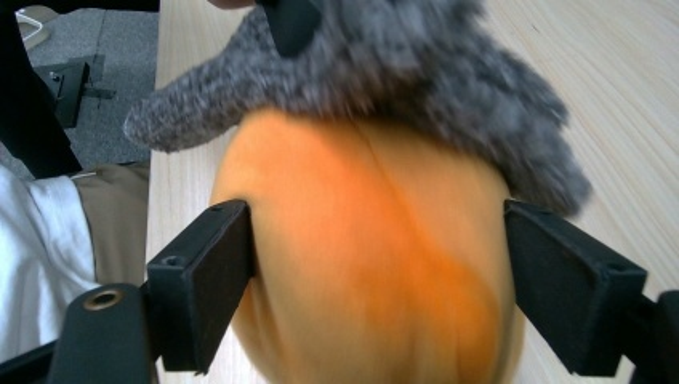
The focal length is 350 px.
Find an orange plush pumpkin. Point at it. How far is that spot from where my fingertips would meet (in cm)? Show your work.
Where the fingertips would meet: at (366, 212), depth ≈ 11.2 cm
Orange plush pumpkin: at (378, 301), depth ≈ 7.6 cm
Forward = object depth - fingertip depth = 7.6 - 11.2 = -3.6 cm
Right of the fingertips ≈ 0.0 cm
Down from the fingertips ≈ 1.7 cm
Total distance = sqrt(forward^2 + right^2 + down^2) = sqrt((-3.6)^2 + 0.0^2 + 1.7^2) = 4.0 cm
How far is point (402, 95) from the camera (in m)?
0.093
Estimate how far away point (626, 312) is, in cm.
6.2
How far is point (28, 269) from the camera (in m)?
0.232
